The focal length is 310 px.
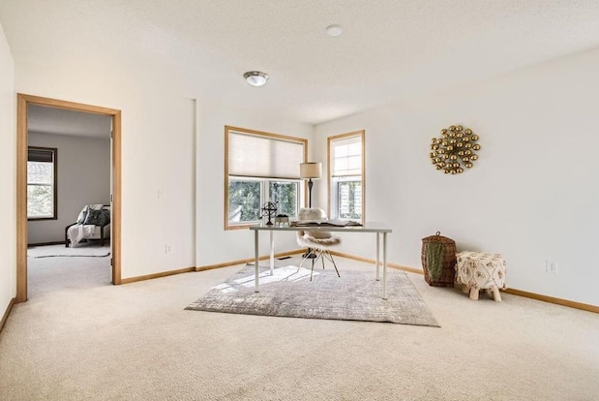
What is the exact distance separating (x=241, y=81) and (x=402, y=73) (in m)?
1.78

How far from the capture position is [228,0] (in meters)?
2.05

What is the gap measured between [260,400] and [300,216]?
285 centimetres

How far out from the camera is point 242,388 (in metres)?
1.69

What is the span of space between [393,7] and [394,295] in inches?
100

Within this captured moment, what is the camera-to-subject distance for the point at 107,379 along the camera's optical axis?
1768 millimetres

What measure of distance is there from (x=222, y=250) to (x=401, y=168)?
9.21ft

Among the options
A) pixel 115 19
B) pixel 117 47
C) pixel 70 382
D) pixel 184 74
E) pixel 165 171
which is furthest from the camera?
pixel 165 171

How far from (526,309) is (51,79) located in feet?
17.0

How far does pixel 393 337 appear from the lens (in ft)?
7.43

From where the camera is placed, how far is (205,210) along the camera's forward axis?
433 centimetres

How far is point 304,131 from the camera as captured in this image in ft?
18.0

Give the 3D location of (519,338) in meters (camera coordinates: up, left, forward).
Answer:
(-1.01, -1.60, 2.24)

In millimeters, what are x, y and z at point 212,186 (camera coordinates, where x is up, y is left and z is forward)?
(199, 1236, 4397)

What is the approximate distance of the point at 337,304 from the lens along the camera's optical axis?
9.59 feet

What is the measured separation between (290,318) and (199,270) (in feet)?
6.69

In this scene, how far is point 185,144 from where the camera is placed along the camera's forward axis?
4.16m

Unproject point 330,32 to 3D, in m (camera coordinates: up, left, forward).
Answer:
(1.32, -0.24, 2.43)

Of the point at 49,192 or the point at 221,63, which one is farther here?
the point at 49,192

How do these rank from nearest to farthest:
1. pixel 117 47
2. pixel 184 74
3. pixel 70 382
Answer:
pixel 70 382, pixel 117 47, pixel 184 74

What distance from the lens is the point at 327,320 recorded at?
2594 millimetres

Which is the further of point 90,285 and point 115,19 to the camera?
point 90,285

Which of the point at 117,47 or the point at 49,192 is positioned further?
the point at 49,192
